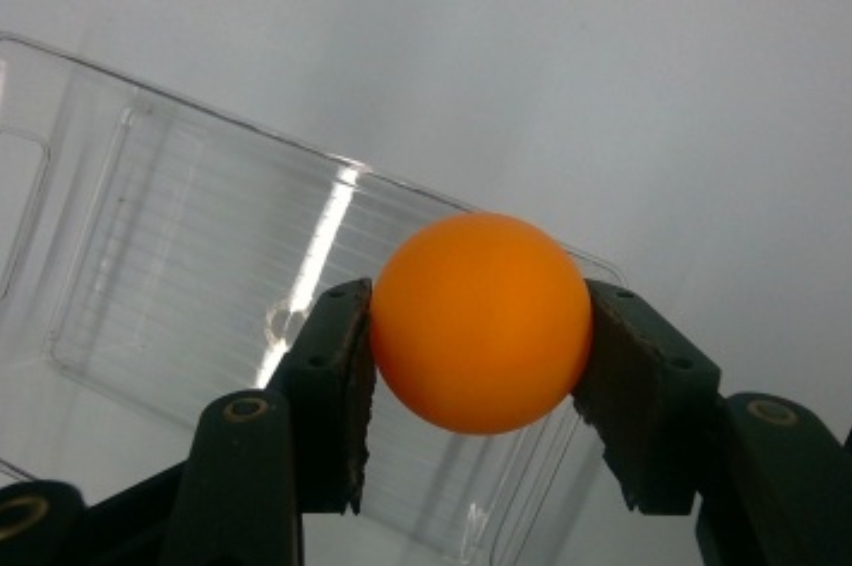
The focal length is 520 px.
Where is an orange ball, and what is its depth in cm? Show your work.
Pixel: (481, 308)
Edge pixels: (373, 323), (591, 323)
Size in pixels = 591 - 373 = 218 px
Physical size ≈ 3.4 cm
Distance from the camera = focal length × physical size / size in pixels = 520 × 3.4 / 218 = 8.1 cm
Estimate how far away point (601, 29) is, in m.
0.238
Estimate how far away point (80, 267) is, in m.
0.288
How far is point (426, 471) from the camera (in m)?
0.259
